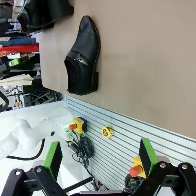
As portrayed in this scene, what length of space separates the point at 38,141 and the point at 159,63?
804 millimetres

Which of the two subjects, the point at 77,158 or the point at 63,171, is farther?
the point at 63,171

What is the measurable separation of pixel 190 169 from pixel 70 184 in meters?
1.249

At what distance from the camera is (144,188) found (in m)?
0.075

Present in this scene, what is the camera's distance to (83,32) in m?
0.465

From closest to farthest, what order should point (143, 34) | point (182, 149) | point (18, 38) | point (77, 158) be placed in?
point (143, 34) < point (182, 149) < point (77, 158) < point (18, 38)

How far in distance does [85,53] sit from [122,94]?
17.1 cm

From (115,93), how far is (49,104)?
1910mm

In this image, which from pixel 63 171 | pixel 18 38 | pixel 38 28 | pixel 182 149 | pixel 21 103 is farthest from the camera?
pixel 21 103

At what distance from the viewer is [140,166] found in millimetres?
505

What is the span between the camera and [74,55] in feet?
1.489

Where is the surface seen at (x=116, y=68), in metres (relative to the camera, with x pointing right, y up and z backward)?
(0.054, 0.089, -0.431)

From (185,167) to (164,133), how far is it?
427 mm

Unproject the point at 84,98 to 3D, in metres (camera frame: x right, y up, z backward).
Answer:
(-0.056, -0.004, -0.602)

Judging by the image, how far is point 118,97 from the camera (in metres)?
0.446

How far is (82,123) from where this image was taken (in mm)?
874

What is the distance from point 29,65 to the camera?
66.93 inches

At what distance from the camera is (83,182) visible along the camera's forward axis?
26.02 inches

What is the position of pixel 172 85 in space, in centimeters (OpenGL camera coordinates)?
(16.4, 2.7, -30.1)

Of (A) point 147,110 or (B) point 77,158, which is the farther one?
(B) point 77,158

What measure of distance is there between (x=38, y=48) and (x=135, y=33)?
1.689 m

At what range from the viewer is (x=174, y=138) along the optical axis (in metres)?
0.447

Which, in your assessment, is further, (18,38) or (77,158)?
(18,38)
